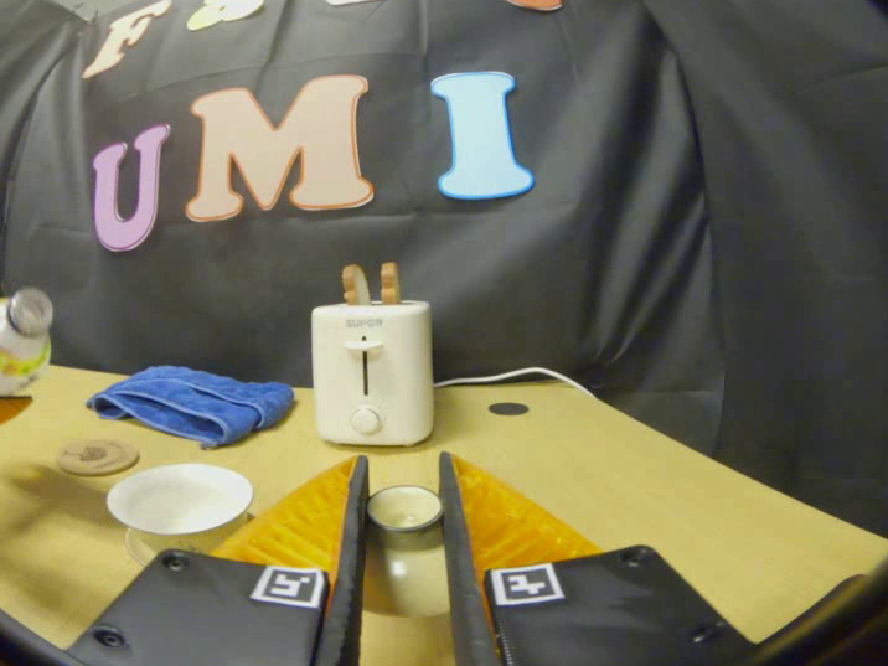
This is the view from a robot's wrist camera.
Query: Nudging the round coaster at pixel (94, 455) so it sits nearer the image's vertical centre line means moving it which way, right or left?
Result: right
Query: Moving sideways, through which edge could the blue cloth at pixel (189, 403) leave the frame only after the longer trip: left or right?
Result: right
